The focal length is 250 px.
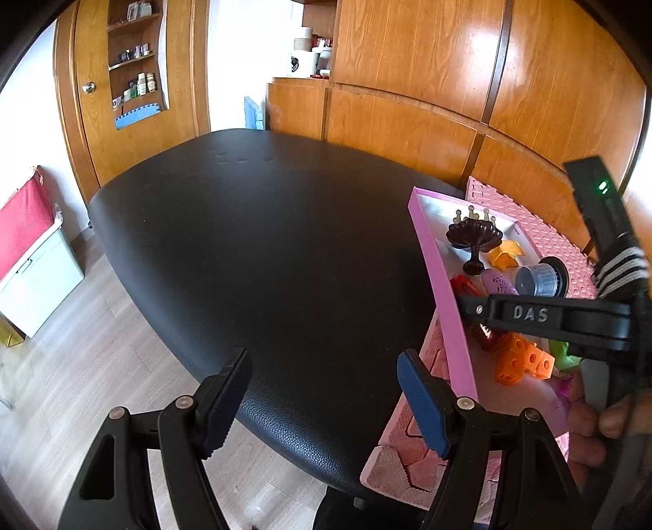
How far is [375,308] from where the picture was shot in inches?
8.93

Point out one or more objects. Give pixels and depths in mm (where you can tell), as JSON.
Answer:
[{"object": "pink box", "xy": [441, 285], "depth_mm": 190}, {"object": "black table", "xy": [261, 253], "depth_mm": 275}, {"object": "pink foam mat", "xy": [546, 245]}]

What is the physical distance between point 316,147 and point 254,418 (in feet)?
1.910

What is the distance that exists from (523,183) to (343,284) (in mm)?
507

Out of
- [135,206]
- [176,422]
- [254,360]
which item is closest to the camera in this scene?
[176,422]

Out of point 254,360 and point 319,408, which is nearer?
point 319,408

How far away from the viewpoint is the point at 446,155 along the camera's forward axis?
472mm

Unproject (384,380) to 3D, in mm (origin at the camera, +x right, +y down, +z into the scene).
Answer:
(46, 73, 177)

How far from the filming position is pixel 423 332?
208 millimetres

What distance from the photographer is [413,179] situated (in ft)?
1.528

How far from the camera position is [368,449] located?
0.142 meters

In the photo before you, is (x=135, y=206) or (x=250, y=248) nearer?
(x=250, y=248)

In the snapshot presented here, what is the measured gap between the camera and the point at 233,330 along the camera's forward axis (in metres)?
0.208

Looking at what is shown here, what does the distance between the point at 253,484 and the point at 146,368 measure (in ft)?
1.656

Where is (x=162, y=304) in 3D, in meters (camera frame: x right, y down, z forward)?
(-0.176, 0.022, 0.231)

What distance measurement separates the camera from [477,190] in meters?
0.411

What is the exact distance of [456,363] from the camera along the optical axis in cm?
14.9

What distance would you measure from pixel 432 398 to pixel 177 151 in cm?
76.9
